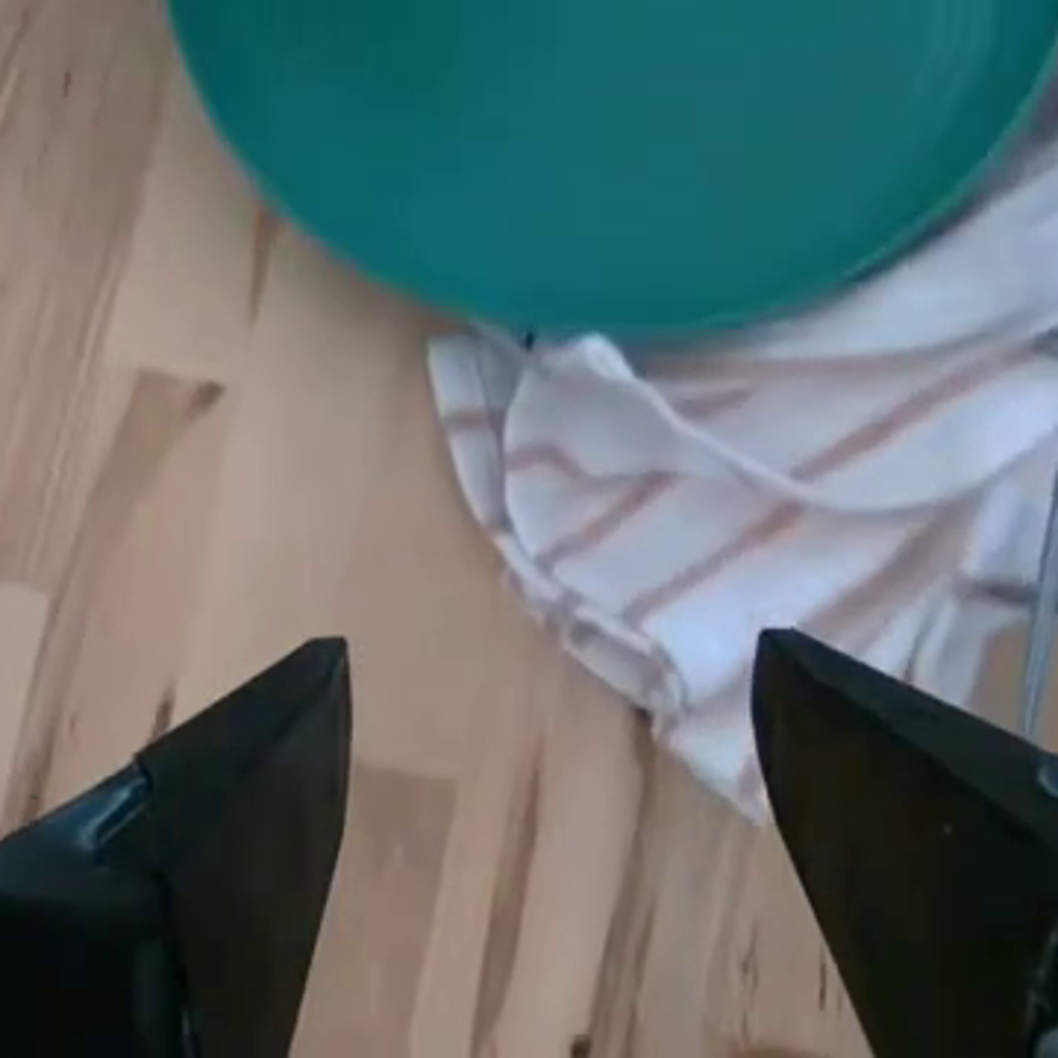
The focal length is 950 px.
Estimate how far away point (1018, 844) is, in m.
0.06
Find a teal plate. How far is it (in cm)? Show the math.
Pixel: (633, 166)
Edges: (248, 167), (985, 167)
Apparent span = 985 − 248 = 737 px
Physical span ≈ 19.5 cm
Depth = focal length × physical span ÷ apparent span = 950 × 19.5 ÷ 737 = 25.1 cm
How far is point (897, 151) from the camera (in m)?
0.26
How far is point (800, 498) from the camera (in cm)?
23.8
